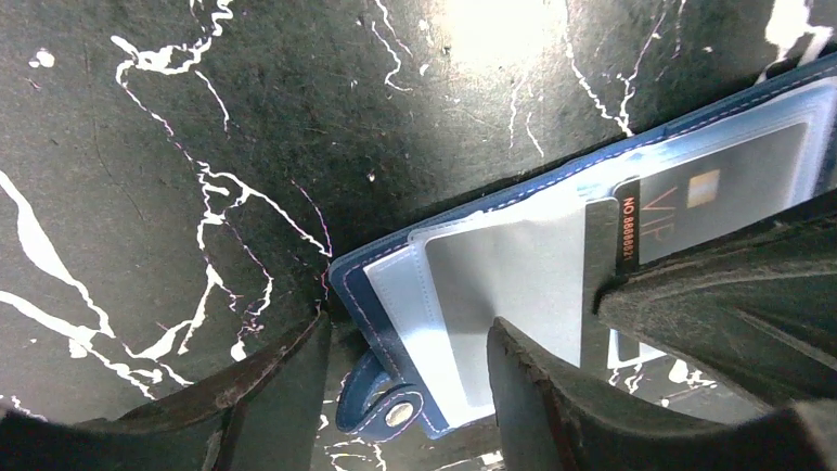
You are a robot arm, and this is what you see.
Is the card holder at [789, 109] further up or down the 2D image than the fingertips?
up

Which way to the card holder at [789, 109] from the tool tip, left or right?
right

